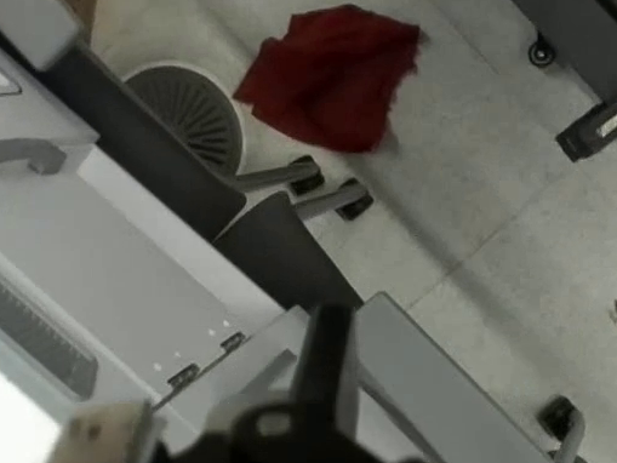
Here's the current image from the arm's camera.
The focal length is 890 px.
For the red cloth at 326,73, the width is 0.21 metres.
